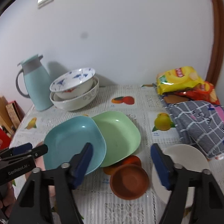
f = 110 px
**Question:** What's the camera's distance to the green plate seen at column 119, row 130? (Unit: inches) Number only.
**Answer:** 11.0

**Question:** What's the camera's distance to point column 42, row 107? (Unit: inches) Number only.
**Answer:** 15.6

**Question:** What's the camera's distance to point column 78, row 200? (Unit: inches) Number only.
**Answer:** 6.1

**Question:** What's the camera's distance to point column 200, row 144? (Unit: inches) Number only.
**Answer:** 6.2

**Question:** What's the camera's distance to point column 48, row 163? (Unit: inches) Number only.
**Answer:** 7.0

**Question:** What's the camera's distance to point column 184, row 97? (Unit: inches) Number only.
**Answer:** 13.6

